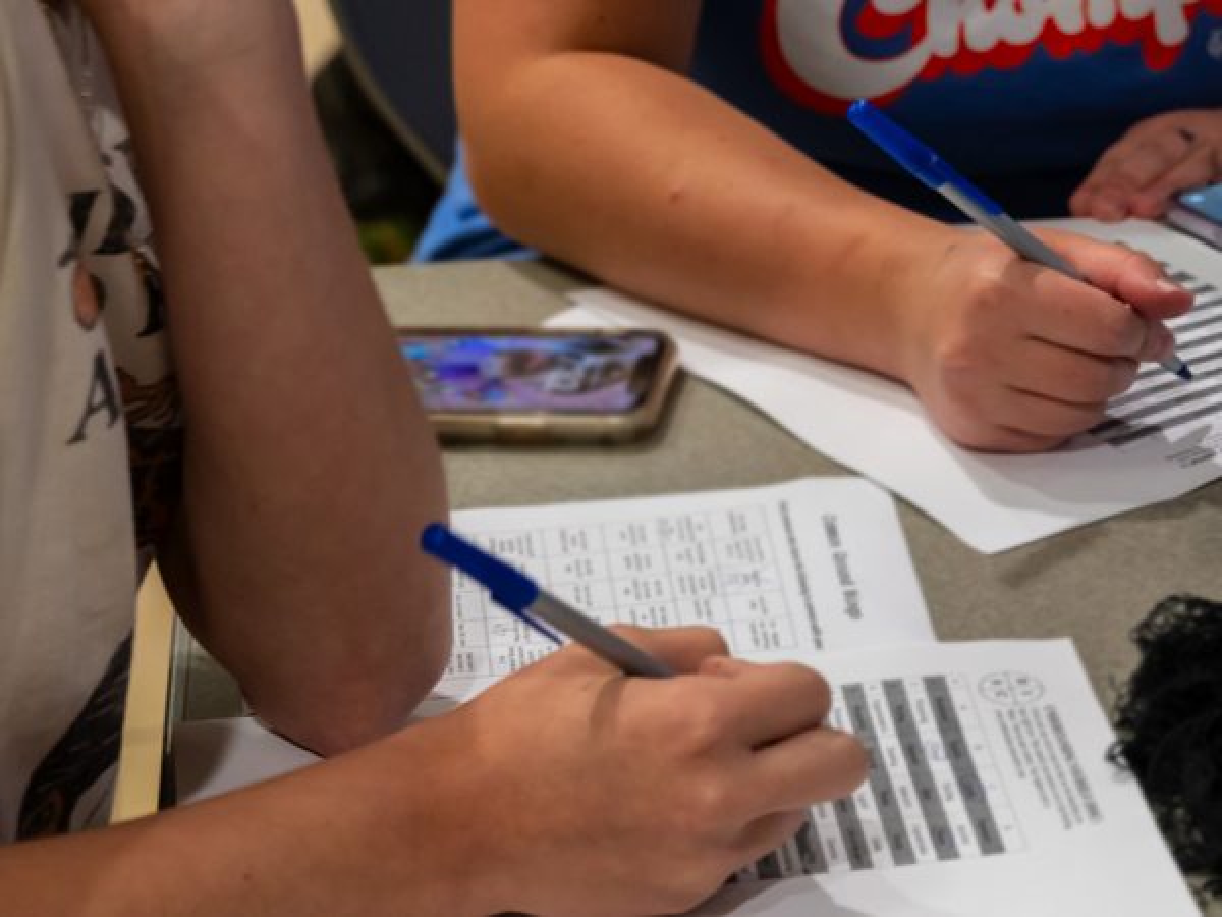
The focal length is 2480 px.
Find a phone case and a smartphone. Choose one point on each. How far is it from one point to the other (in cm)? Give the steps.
Phone case: pixel (557, 418), depth ≈ 104.4 cm
Smartphone: pixel (540, 382), depth ≈ 106.6 cm
Offset in the image plane ≈ 1.8 cm
Depth offset = 106.6 - 104.4 = 2.2 cm
Total distance = √(offset in the image plane² + depth offset²) = √(1.8² + 2.2²) = 2.8 cm
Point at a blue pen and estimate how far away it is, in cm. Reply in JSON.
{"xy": [968, 196], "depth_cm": 95.2}
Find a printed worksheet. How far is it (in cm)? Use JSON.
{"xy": [699, 571], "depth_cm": 97.2}
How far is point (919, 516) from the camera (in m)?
0.994
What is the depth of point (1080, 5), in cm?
116.2
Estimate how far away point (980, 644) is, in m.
0.922
